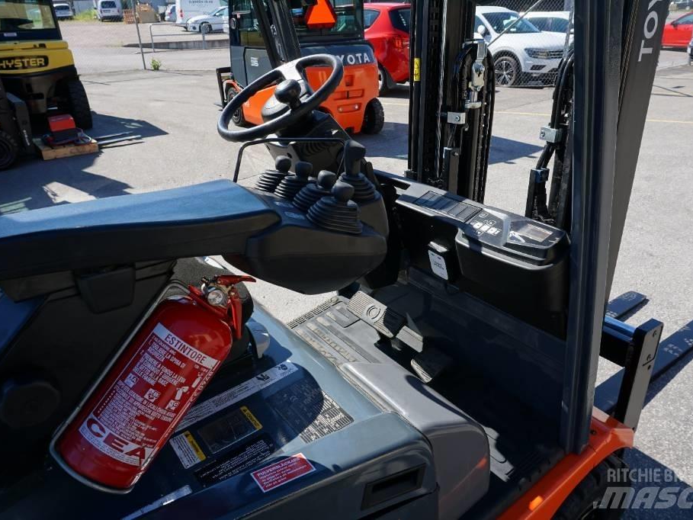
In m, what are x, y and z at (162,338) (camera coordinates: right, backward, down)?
(-0.38, -1.16, 0.16)

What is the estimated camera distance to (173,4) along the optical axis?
32790mm

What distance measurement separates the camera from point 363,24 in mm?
8035

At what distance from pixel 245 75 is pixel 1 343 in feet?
27.7

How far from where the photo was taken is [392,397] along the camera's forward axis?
153cm

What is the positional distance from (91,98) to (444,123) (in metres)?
12.0

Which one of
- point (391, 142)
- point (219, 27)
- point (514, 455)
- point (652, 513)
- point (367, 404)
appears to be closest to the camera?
point (367, 404)

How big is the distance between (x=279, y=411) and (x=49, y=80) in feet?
29.5

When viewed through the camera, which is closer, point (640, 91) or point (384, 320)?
point (640, 91)

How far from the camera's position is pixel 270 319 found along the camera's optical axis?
1.93 metres

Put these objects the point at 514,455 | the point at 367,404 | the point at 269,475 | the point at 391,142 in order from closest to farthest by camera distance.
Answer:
1. the point at 269,475
2. the point at 367,404
3. the point at 514,455
4. the point at 391,142

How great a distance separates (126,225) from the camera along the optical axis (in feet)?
3.52

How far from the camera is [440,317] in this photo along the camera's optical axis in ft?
7.27

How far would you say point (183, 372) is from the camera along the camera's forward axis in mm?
1176

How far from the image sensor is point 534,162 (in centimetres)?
687

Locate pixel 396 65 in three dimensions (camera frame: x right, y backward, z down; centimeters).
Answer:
(99, -1091, -385)

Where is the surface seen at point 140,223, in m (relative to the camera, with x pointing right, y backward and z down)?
(-0.40, -1.09, -0.07)

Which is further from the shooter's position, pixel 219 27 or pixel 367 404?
pixel 219 27

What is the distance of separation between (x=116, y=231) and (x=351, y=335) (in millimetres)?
1557

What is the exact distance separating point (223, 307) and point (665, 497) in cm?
202

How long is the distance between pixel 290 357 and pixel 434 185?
4.64 feet

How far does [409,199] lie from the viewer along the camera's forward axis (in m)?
2.03
